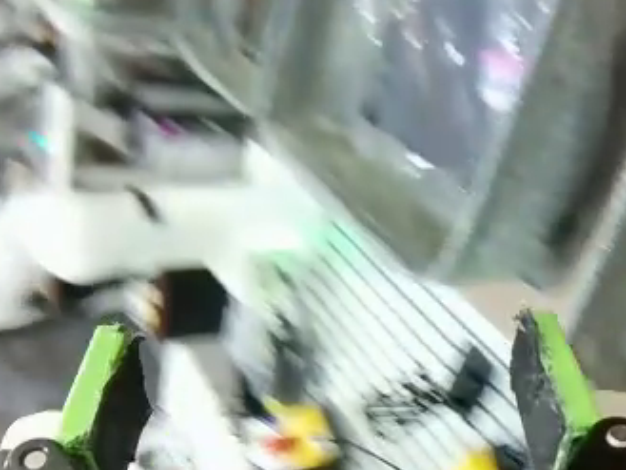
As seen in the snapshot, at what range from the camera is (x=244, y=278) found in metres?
1.051

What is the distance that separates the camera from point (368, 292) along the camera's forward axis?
90.2 cm

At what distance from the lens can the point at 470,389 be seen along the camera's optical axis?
734mm

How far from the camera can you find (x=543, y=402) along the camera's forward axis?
0.395 ft

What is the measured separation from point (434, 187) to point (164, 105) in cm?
199.7

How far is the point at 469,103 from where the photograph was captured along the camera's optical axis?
51.2cm

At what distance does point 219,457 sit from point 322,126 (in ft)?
2.518

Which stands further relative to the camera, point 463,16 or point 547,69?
point 463,16

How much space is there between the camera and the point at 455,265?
0.389 meters

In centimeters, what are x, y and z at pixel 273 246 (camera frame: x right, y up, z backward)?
(-5.9, -1.7, -102.6)

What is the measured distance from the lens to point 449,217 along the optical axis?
0.503 metres

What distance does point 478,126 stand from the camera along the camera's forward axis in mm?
503

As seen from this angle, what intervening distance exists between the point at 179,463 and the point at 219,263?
490 mm

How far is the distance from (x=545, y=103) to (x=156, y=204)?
2.282ft

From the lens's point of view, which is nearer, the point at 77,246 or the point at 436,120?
the point at 436,120

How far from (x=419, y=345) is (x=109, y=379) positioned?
0.716 meters

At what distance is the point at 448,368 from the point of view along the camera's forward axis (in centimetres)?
77.8

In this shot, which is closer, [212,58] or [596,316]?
[596,316]

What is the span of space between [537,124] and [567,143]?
1.08 inches

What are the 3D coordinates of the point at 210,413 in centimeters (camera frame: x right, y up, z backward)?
(-18.6, -32.8, -123.1)

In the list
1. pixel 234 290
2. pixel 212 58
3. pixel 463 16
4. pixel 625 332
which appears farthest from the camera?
pixel 234 290

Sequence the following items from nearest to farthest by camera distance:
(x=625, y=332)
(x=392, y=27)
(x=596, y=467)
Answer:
(x=596, y=467)
(x=625, y=332)
(x=392, y=27)

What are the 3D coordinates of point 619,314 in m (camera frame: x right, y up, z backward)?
(0.177, -0.049, -0.375)
